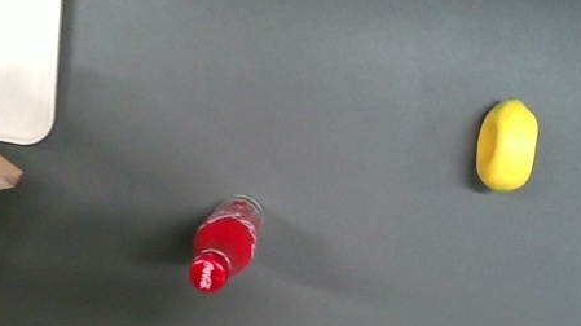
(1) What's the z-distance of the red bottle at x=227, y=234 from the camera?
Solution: Relative to the camera, the red bottle at x=227, y=234 sits at a depth of 40.5 cm.
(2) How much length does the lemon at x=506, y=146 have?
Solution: At full length, the lemon at x=506, y=146 measures close to 8.7 cm.
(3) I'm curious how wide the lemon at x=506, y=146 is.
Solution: The lemon at x=506, y=146 has a width of 5.2 cm.
